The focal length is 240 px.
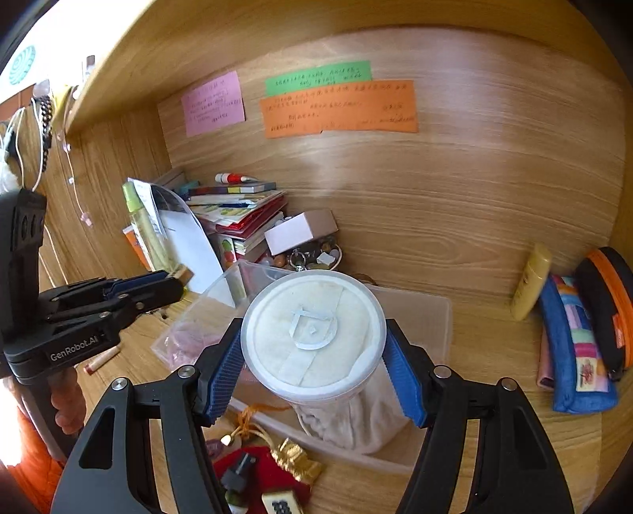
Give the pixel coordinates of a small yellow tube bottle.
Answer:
(529, 281)

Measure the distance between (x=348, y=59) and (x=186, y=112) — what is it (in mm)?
304

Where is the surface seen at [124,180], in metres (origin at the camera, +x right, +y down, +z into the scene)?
(-0.354, -0.156, 0.340)

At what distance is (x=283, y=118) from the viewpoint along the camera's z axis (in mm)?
289

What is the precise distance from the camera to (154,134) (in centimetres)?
36.8

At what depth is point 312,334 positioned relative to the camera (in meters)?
0.10

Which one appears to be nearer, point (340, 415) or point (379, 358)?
point (379, 358)

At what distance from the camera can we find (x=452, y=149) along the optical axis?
22.3cm

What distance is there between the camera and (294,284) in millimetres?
118

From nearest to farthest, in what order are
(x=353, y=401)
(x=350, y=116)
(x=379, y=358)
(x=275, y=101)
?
1. (x=379, y=358)
2. (x=353, y=401)
3. (x=350, y=116)
4. (x=275, y=101)

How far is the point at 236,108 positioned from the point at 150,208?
7.64 inches

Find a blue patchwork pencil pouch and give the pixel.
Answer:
(574, 356)

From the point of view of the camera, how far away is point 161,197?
0.27 meters

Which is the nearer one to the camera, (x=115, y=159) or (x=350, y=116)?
(x=350, y=116)

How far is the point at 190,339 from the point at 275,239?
0.17 meters

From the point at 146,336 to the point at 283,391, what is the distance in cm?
34.8

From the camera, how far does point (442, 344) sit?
173 millimetres

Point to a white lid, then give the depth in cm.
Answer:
(313,328), 10.3 cm

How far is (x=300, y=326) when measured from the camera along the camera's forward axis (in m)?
0.10

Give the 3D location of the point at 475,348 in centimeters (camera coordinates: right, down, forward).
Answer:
(18.9, 10.0, 22.7)
